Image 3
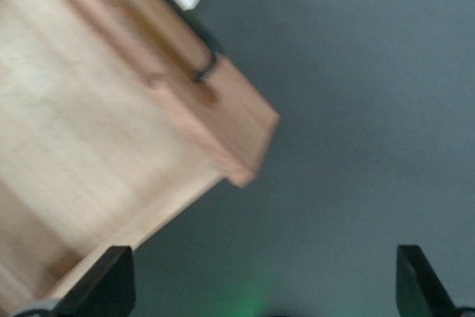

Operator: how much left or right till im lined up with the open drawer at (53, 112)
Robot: Left by 0.202 m
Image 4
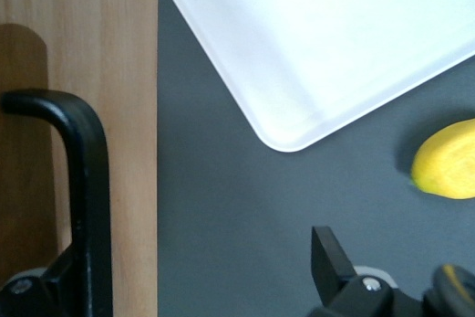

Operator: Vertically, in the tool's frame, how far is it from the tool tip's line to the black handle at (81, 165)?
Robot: Up by 0.041 m
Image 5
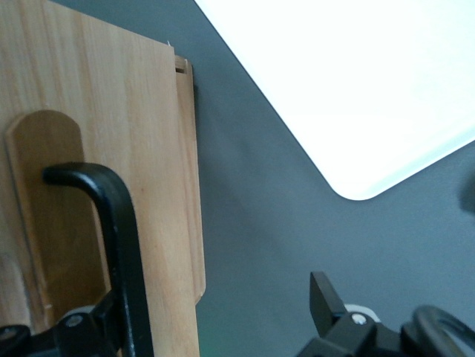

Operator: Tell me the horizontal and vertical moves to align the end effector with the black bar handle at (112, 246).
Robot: Left by 0.041 m, up by 0.031 m
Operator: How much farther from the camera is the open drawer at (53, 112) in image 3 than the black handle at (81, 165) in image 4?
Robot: 0.285 m
